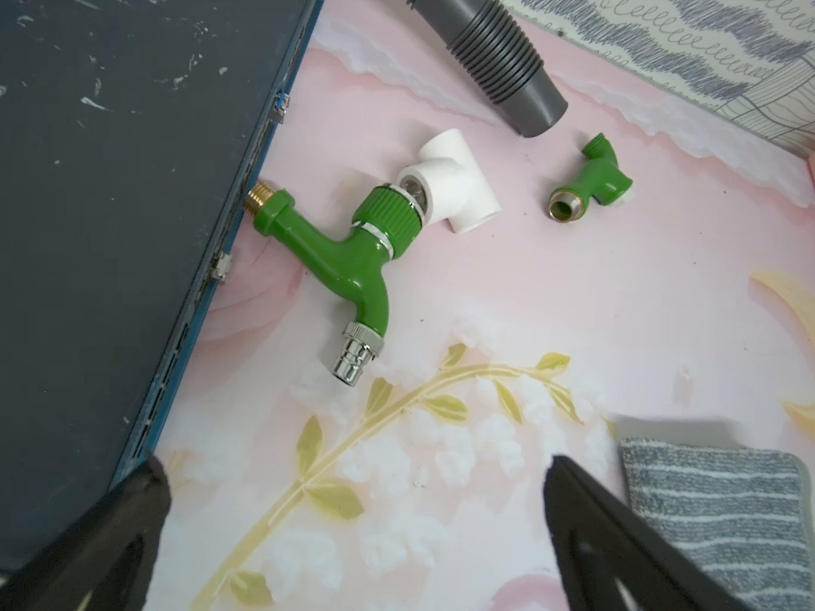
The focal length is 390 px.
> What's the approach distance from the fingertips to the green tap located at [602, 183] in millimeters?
250
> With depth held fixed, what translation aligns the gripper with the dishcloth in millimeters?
231 right and 153 down
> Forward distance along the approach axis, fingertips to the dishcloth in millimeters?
93
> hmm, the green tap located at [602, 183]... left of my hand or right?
right
